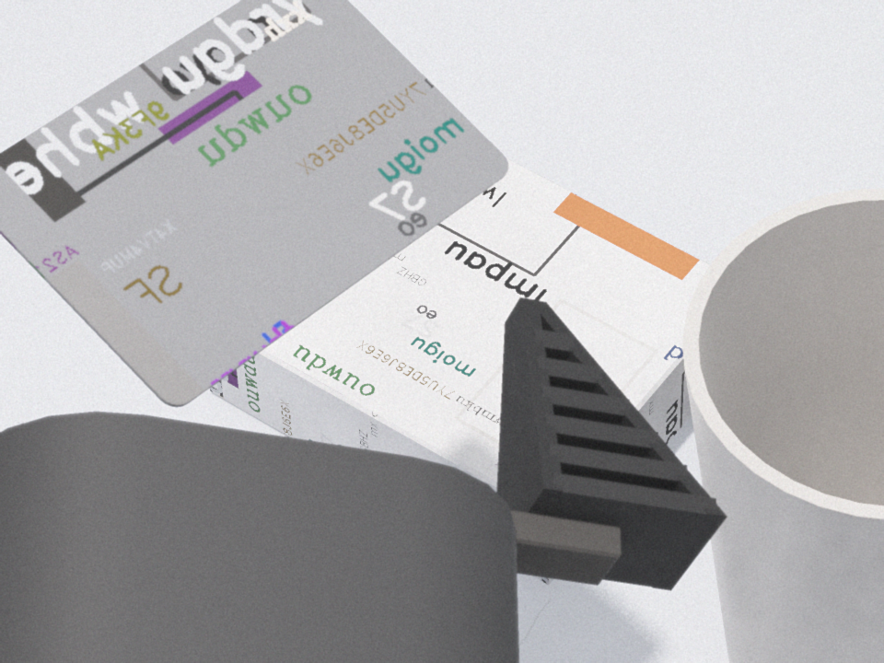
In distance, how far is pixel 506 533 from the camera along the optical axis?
23.18 inches

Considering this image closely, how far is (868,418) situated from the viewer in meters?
0.77

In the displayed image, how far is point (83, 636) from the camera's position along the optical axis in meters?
0.55

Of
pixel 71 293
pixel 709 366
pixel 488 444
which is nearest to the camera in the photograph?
pixel 71 293

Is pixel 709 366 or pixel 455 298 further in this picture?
pixel 455 298

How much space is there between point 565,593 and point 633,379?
0.05m

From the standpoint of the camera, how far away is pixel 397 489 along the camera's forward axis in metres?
0.58

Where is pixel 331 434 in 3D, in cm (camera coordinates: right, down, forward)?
(-2.4, 2.3, 81.3)

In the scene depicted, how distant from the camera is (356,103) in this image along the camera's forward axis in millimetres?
647

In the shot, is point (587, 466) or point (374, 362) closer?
point (587, 466)

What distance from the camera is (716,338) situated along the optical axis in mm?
728

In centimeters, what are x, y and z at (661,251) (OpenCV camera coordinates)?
(4.9, -1.8, 82.2)

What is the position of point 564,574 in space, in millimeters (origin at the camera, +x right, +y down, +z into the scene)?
(20, 40, 612)

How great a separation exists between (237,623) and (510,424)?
0.284 ft

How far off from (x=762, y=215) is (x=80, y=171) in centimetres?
27.8

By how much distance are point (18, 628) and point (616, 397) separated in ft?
0.40

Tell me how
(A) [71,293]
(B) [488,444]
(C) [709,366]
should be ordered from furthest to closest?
1. (B) [488,444]
2. (C) [709,366]
3. (A) [71,293]

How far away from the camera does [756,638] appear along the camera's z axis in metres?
0.75

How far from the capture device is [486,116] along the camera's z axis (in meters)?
0.89

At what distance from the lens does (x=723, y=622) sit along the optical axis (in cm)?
77.5

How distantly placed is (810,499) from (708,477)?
0.121 ft

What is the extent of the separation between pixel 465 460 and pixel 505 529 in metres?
0.20
